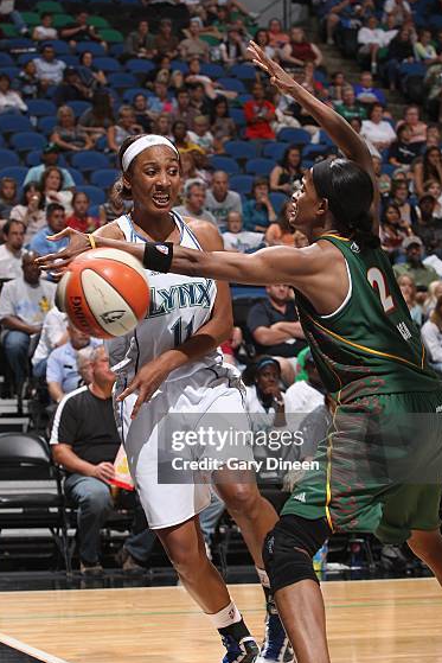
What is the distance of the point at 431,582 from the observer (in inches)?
320

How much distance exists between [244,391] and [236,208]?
786 centimetres

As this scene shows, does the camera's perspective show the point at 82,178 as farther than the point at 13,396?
Yes

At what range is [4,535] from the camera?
29.1 feet

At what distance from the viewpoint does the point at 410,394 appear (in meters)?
3.83

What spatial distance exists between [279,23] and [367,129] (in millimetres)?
3163

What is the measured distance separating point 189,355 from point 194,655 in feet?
5.42

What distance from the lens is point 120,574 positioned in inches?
322

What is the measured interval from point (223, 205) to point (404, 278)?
252 centimetres

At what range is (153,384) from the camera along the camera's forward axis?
429 centimetres

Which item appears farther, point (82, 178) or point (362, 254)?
point (82, 178)

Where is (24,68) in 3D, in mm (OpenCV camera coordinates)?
(-2452, -3279, 14754)

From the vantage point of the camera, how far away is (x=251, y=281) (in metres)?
3.70

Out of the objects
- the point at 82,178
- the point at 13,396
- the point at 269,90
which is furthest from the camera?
the point at 269,90

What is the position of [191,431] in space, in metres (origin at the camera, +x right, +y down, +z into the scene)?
(-0.11, 0.37, 4.42)

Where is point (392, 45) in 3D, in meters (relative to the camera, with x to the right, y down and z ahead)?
(2.65, -4.40, 18.27)

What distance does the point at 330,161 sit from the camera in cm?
394

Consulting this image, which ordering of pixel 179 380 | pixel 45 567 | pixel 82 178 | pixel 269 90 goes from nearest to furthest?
pixel 179 380 < pixel 45 567 < pixel 82 178 < pixel 269 90

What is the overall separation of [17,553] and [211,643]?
11.2 ft

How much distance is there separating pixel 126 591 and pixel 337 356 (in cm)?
416

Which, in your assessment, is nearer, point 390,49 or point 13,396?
point 13,396

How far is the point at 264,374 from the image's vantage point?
29.9 ft

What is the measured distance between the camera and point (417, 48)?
1811cm
